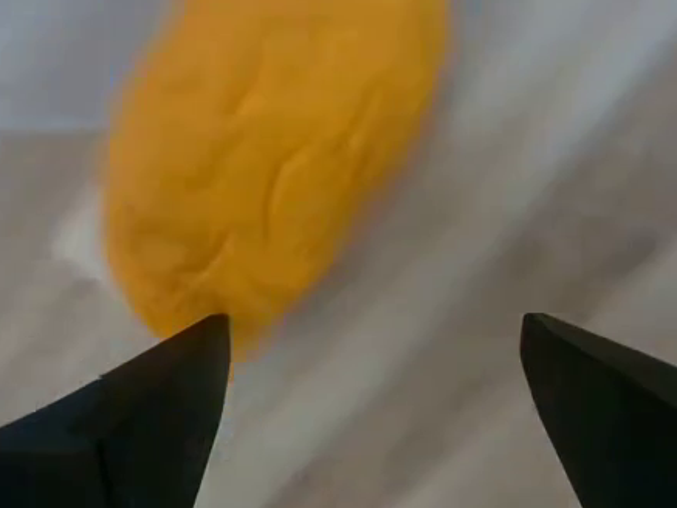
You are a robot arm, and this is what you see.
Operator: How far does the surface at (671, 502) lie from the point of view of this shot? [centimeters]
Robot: 7 cm
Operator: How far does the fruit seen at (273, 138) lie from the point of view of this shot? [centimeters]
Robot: 11 cm
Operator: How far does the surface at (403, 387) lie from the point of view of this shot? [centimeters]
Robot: 14 cm
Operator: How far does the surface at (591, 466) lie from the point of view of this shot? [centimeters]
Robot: 8 cm
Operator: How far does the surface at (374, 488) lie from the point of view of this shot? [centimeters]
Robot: 15 cm
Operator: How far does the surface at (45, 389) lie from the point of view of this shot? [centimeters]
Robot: 16 cm
